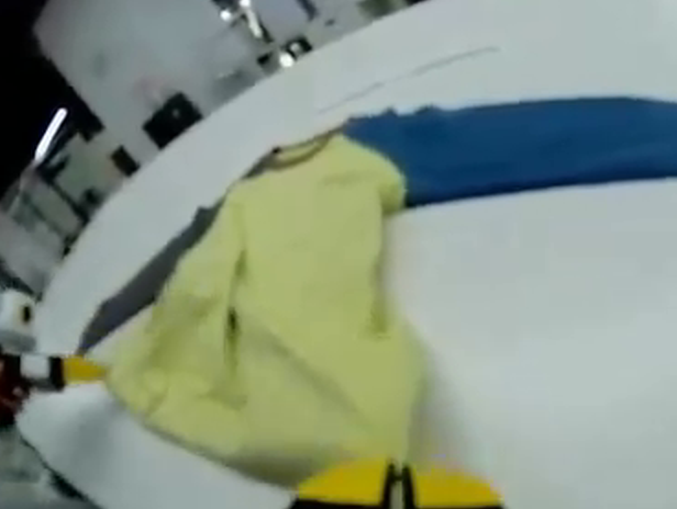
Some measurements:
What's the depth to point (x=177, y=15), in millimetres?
Depth: 2556 millimetres.
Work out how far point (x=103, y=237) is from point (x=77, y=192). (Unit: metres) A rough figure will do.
4.97 metres
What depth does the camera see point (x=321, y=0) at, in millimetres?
2147 millimetres or so.
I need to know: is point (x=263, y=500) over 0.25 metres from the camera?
No
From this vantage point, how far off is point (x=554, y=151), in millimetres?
Somewhere near 239 millimetres.
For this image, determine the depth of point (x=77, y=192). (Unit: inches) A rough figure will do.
It's about 187 inches away.
